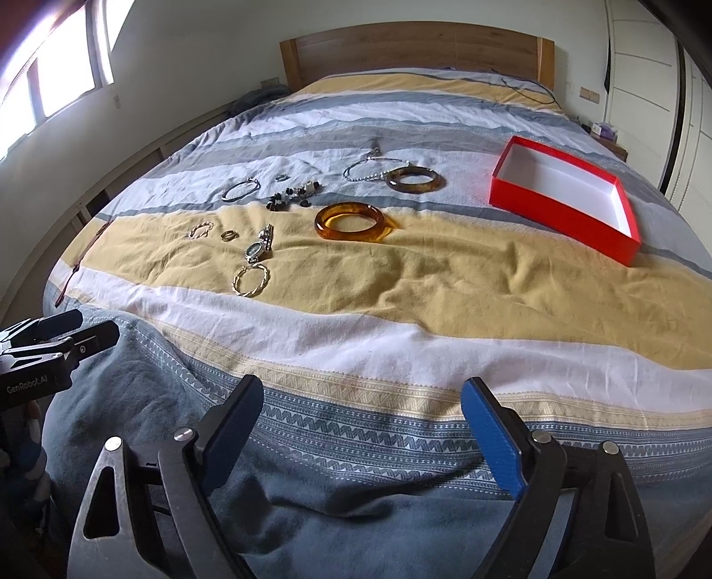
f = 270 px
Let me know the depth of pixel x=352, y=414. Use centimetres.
15.7 centimetres.
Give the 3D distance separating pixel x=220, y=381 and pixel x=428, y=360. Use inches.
5.8 inches.
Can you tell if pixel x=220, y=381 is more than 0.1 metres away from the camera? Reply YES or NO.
YES.
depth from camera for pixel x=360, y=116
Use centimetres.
65.7 centimetres.
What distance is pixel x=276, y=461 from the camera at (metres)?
0.140 metres.
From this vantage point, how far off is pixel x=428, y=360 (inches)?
6.6 inches.
